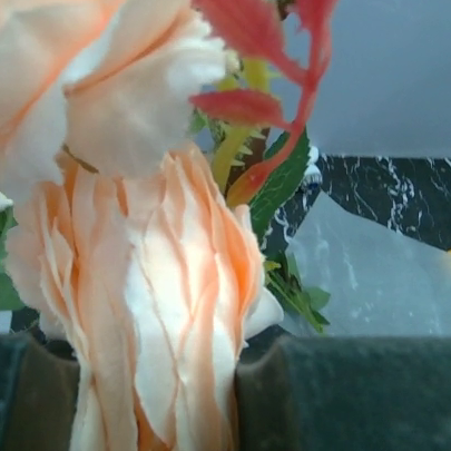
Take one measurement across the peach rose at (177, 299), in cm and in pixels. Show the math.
Physical size ≈ 3.5 cm
Edge pixels: (66, 337), (263, 271)
Apparent size = √((263 - 66)² + (337 - 271)²) = 208 px
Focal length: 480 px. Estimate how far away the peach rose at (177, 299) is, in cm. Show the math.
Distance from the camera = focal length · physical size / apparent size = 480 · 3.5 / 208 = 8.1 cm
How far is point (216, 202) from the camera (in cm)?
8.6
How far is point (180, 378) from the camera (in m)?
0.070
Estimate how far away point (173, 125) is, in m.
0.073
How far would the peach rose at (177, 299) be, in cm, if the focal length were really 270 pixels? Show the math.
Distance from the camera = focal length · physical size / apparent size = 270 · 3.5 / 208 = 4.5 cm
